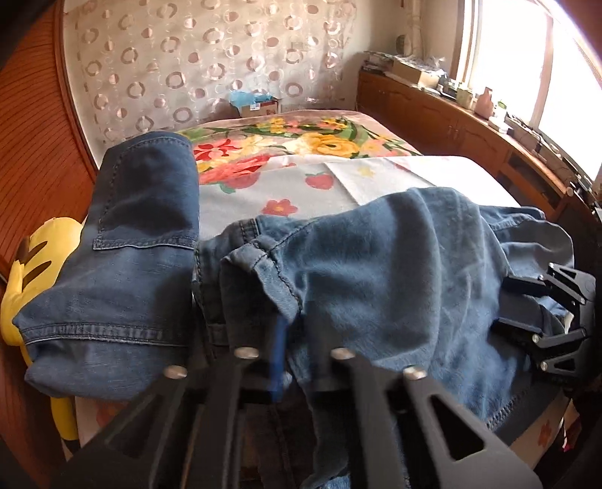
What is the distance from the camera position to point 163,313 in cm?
12.2

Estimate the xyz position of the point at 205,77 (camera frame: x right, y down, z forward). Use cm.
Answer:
(-65.7, -129.5, 125.1)

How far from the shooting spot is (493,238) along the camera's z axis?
0.583ft

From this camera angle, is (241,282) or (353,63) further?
(353,63)

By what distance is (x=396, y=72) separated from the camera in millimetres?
1261

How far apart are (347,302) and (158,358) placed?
113 millimetres

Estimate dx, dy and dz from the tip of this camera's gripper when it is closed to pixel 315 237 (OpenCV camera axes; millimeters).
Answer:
(11, -45, 6)

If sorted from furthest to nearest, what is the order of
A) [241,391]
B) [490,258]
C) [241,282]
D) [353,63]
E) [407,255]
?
[353,63]
[490,258]
[407,255]
[241,282]
[241,391]

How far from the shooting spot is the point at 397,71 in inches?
49.14

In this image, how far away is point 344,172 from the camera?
27.9cm

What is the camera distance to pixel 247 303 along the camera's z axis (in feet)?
0.370

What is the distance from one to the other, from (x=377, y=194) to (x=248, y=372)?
241 millimetres

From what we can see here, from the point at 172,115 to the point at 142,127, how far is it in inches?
10.30

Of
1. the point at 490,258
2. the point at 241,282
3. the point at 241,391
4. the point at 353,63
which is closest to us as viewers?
the point at 241,391

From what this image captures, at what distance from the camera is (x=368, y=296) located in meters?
0.124

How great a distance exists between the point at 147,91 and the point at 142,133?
353 millimetres

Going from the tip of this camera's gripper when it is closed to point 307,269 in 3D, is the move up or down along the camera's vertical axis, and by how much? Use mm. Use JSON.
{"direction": "up", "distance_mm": 27}

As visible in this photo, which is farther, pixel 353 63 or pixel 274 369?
pixel 353 63

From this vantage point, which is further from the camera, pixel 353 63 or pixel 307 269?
pixel 353 63

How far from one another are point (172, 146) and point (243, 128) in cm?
97.0

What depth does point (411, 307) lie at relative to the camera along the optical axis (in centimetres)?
12.1

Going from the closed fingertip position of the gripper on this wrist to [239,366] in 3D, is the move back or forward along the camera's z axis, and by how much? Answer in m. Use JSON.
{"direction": "back", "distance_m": 0.061}

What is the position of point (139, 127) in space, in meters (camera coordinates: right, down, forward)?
(-1.208, -0.991, 1.314)

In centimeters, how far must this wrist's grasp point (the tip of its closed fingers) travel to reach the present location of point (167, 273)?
8.6

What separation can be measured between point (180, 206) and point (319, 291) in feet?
0.425

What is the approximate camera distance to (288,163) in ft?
1.865

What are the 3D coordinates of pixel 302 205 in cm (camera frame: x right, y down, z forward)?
(0.7, -5.2, 23.9)
